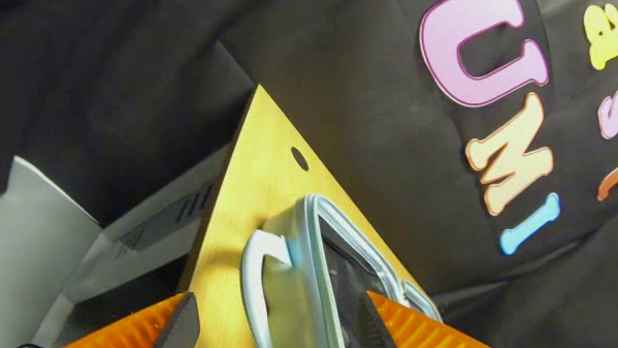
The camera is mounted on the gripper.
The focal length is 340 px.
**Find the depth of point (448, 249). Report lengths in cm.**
I'd say 90.6 centimeters.

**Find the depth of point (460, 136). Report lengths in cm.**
I'd say 72.0 centimeters.

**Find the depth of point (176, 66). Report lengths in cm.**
I'd say 58.9 centimeters.

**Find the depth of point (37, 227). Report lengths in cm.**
I'd say 69.2 centimeters.

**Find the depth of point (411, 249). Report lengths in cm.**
I'd say 90.6 centimeters.

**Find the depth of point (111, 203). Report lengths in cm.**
I'd say 77.5 centimeters.

